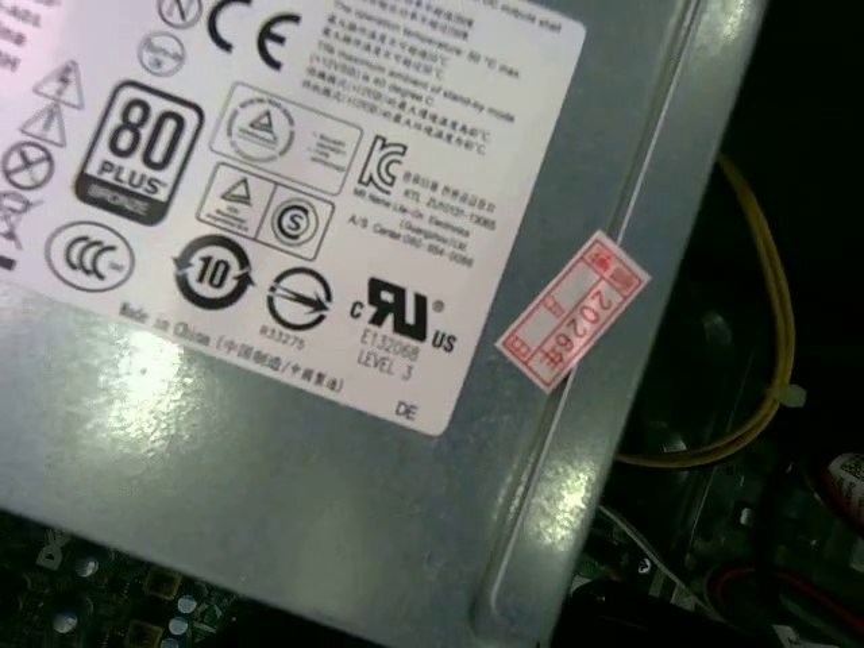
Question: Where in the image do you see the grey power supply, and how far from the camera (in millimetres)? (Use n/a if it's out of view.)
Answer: (407, 473), 49 millimeters

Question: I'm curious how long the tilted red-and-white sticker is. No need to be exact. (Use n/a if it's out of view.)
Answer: roughly 15 millimeters

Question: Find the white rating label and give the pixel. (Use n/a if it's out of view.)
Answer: (272, 203)

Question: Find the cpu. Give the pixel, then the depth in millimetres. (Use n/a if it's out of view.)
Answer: n/a

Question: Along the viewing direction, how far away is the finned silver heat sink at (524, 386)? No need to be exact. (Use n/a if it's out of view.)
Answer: n/a

